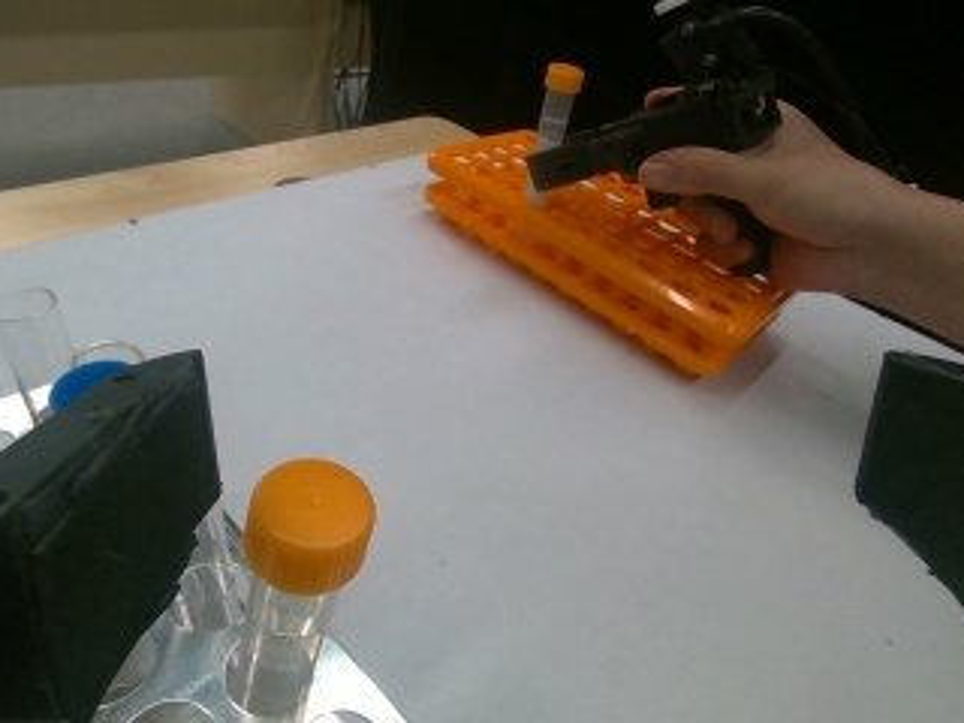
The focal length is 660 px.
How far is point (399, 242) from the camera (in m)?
0.440
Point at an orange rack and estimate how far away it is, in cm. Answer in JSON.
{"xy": [610, 248], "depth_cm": 39.5}
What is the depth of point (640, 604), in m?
0.259
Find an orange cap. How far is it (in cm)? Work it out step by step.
Location: (308, 519)
Opposite edges: (289, 592), (326, 462)
Apparent size = sqrt((326 - 289)^2 + (592 - 462)^2) = 135 px
Real size ≈ 2.2 cm
Distance = focal length * real size / apparent size = 660 * 2.2 / 135 = 10.8 cm
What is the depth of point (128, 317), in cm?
32.4
